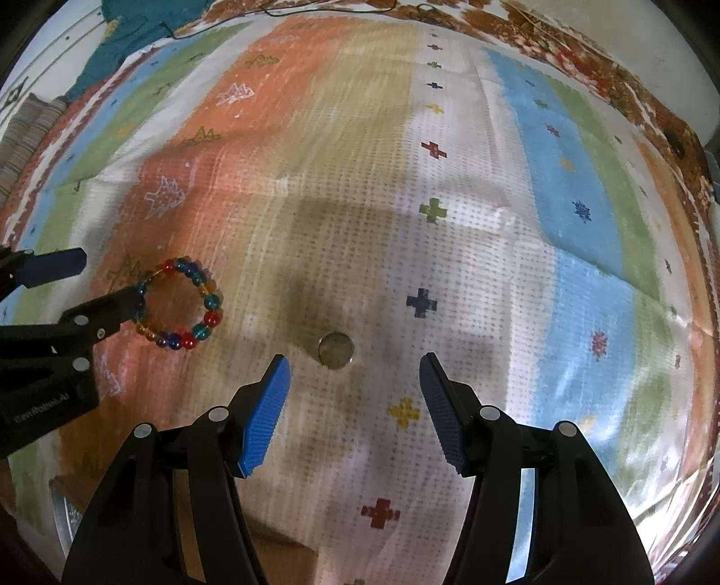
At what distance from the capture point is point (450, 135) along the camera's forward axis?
0.601 feet

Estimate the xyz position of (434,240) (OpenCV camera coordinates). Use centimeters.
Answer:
(4.3, -3.1, 15.3)

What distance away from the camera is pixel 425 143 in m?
0.177

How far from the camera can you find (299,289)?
0.477 ft

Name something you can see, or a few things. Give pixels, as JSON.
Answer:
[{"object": "small metal ring", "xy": [335, 350]}]

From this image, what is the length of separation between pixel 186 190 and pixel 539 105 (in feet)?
1.257

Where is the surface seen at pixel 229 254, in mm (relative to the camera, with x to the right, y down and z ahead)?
(-77, -23, 150)

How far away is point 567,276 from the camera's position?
5.87 inches

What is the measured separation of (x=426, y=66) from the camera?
8.78 inches

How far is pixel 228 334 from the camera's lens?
0.137m

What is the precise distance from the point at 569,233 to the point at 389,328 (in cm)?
16.0

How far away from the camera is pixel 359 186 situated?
16.2 cm

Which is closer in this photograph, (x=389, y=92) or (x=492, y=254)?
(x=492, y=254)

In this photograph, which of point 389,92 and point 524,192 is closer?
point 524,192

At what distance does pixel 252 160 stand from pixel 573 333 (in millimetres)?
247

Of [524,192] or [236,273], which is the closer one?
[236,273]

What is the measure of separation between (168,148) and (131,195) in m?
0.053

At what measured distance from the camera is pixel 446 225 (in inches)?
6.12
